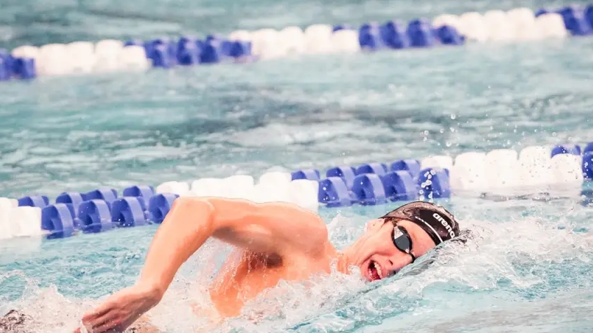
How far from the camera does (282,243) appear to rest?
6816 mm

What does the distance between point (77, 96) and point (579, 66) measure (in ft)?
11.4

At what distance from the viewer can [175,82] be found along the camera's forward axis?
16.0 m

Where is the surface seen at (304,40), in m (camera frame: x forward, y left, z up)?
(17.46, -0.06, 0.98)

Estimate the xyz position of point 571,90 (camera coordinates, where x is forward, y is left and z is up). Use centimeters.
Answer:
(1458, -178, 49)

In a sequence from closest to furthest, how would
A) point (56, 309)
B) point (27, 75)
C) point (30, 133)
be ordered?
point (56, 309), point (30, 133), point (27, 75)

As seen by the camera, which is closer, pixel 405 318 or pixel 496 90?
pixel 405 318

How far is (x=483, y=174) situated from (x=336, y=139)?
1.59m

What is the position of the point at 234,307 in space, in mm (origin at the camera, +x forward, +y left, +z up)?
(7108, 195, -445)

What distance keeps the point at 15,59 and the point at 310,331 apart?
9445mm

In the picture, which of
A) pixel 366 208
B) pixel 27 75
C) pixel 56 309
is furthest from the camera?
pixel 27 75

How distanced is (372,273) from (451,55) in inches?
375

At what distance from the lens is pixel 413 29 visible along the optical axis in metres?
17.3

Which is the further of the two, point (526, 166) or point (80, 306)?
point (526, 166)

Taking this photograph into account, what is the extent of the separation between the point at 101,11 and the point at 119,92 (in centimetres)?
402

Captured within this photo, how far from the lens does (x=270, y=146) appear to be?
1303 centimetres

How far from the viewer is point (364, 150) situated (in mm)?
12764

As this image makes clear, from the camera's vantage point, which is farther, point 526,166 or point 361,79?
point 361,79

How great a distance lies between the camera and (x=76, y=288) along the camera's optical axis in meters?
8.92

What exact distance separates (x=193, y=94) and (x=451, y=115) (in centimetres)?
215

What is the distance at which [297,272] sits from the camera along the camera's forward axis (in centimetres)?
701

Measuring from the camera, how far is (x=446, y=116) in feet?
45.7

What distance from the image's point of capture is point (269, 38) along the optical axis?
17.4 metres
